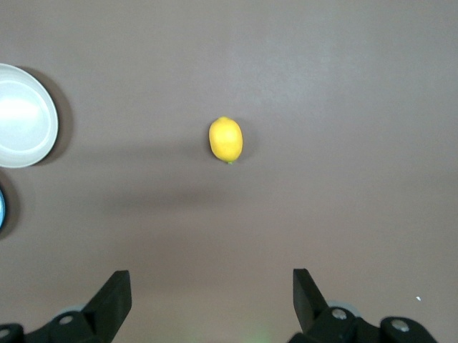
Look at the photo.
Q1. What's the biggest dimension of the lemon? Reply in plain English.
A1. Based on the photo, the length of the lemon is estimated at 0.084 metres.

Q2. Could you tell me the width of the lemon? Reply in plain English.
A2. The span of the lemon from edge to edge is 0.060 metres.

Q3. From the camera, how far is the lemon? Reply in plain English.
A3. The depth of the lemon is 0.503 metres.

